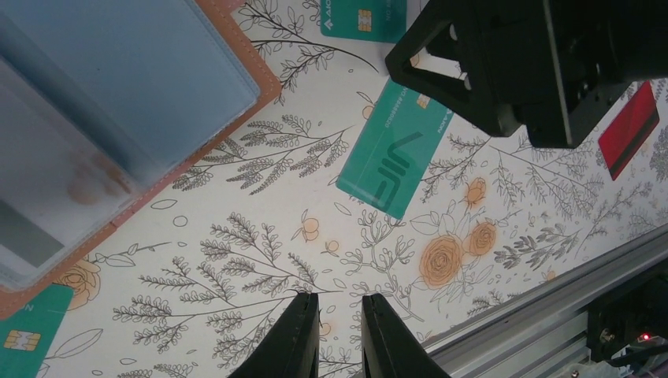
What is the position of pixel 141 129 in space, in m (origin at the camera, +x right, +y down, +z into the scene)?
(-0.082, -0.025, 0.144)

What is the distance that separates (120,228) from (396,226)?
0.154m

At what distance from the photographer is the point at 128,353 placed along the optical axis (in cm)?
16.8

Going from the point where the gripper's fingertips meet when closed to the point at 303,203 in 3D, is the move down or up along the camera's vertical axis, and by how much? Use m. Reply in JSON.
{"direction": "up", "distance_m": 0.026}

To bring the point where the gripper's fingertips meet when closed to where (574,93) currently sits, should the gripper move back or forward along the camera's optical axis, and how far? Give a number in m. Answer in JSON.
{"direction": "forward", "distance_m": 0.018}

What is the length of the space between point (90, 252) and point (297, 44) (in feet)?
0.456

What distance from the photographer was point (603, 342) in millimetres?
334

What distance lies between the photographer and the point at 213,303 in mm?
181

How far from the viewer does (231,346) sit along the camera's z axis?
19.0cm

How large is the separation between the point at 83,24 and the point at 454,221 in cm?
23.2

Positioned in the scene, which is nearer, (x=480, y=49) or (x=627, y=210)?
(x=480, y=49)

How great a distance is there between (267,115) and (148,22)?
6.3 centimetres

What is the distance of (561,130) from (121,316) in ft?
0.663

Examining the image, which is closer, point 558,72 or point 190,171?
point 558,72

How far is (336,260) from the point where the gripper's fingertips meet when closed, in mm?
114

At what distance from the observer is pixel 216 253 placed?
0.177 meters

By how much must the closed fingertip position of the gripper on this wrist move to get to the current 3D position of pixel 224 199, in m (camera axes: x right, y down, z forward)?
(-0.058, -0.029, 0.078)

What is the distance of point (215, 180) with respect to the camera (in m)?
0.170

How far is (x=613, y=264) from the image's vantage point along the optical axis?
35.0 centimetres

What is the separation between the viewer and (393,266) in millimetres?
228

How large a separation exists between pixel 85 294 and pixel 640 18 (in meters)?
0.233

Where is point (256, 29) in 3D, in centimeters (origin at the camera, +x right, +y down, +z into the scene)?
(-3.8, -7.7, 16.5)

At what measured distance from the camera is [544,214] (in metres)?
0.286

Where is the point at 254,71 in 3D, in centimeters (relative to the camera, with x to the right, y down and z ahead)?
(-3.9, -5.6, 16.4)

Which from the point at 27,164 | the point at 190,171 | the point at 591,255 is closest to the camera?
the point at 27,164

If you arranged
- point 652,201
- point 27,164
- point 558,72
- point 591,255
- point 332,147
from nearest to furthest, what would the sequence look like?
1. point 558,72
2. point 27,164
3. point 332,147
4. point 591,255
5. point 652,201

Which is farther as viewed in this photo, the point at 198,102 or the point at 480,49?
the point at 198,102
